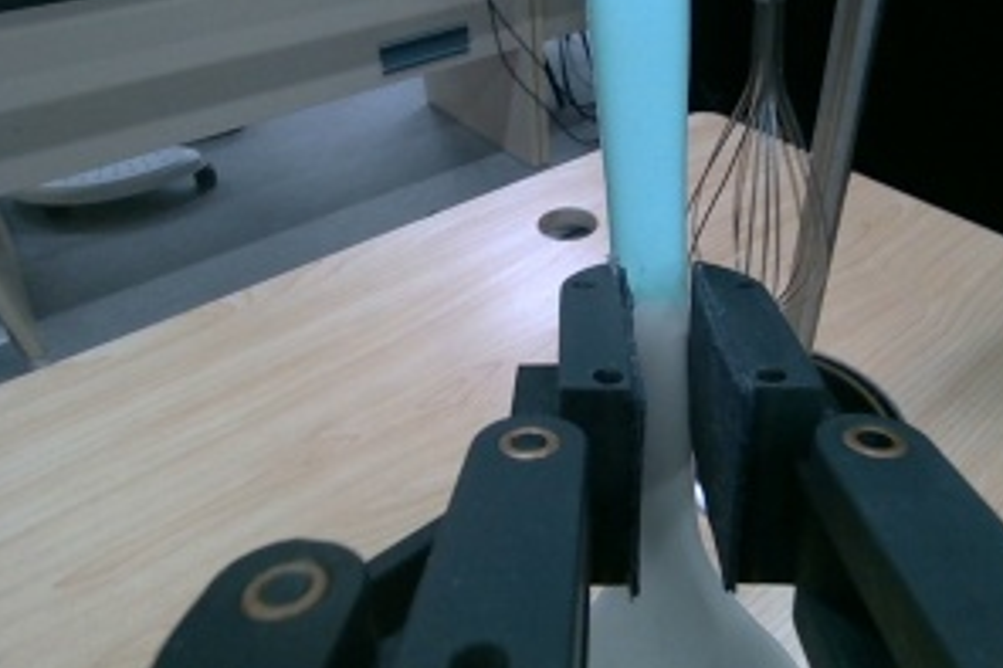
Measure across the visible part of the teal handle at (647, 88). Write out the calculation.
Actual span ≈ 1.1 cm
Edges: (596, 91), (684, 87)
Apparent span = √((684 - 596)² + (91 - 87)²) = 88 px
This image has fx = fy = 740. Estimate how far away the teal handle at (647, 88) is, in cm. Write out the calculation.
Distance = focal length · actual span / apparent span = 740 · 1.1 / 88 = 9.3 cm
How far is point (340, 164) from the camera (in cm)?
192.0
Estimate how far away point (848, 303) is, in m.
0.515
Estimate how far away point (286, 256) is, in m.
1.603
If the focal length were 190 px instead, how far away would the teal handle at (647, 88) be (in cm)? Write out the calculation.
Distance = focal length · actual span / apparent span = 190 · 1.1 / 88 = 2.4 cm
